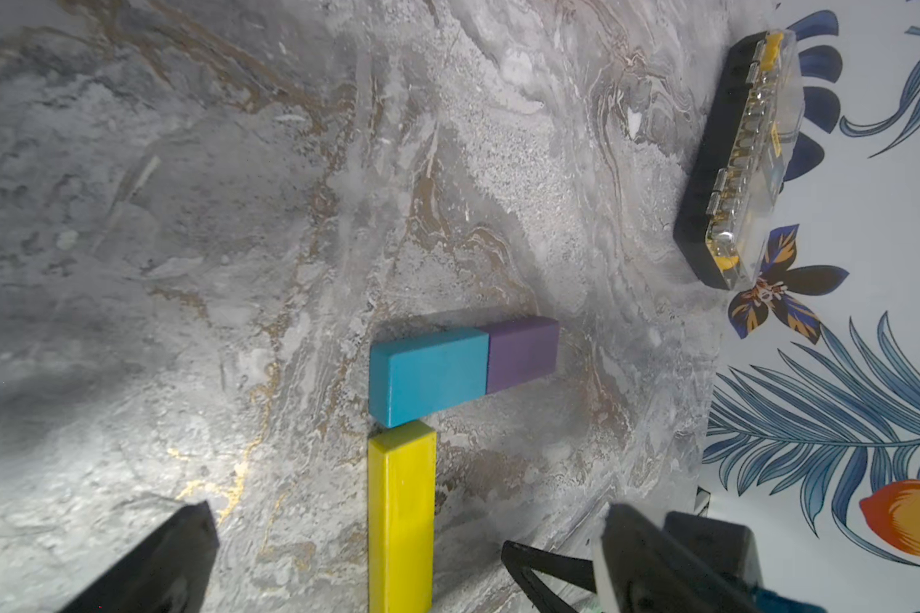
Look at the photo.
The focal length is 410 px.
> Can you confirm the jaws are lined up with the teal block at (427, 374) to within 0.9 cm?
No.
> From the fingertips, how far forward (along the gripper axis) is the purple block at (522, 354)? Answer in a sentence.
The axial distance from the jaws to the purple block at (522, 354) is 11.7 cm.
> remaining TCP advance to the long yellow block at (399, 529)? Answer in a sentence.
Along the gripper's pointing direction, the long yellow block at (399, 529) lies ahead of the fingertips by 5.6 cm.
> Is it a move to the right to line the TCP up with the purple block at (522, 354)?
Yes.
> if the hand moves 13 cm straight ahead, does it still fall short of the teal block at (427, 374)
No.
> Exercise: find the lateral displacement from the fingertips to the long yellow block at (399, 529). Answer in a sentence.
With respect to the gripper tips, the lateral displacement of the long yellow block at (399, 529) is 0.4 cm left.
